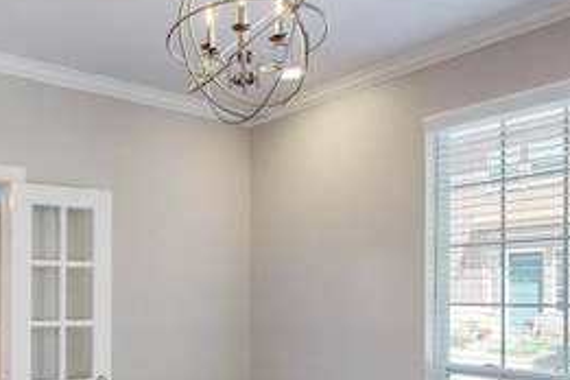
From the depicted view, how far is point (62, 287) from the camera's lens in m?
3.53

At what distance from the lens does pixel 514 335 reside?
3065 millimetres

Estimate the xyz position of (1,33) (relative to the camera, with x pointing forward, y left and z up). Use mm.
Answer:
(3273, 1492, 794)

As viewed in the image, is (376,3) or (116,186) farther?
(116,186)

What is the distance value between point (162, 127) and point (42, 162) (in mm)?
878

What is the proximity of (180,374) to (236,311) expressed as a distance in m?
0.64

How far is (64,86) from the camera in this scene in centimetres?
382

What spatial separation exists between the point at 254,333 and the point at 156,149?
1490 millimetres

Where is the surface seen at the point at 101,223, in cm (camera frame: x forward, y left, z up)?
(371, 114, -22)

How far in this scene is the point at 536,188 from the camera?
310 cm

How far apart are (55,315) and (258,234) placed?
1591 mm

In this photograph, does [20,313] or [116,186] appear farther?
[116,186]

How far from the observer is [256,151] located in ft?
15.1

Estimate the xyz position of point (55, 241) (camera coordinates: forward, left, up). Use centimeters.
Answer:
(358, 138, -31)

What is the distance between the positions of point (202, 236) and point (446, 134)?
177cm

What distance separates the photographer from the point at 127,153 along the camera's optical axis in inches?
159

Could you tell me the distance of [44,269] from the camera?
353cm

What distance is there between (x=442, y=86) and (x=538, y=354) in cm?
150

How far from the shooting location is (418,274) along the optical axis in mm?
3460

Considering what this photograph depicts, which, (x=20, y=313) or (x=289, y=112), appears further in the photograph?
(x=289, y=112)

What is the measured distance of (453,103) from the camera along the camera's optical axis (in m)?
3.47
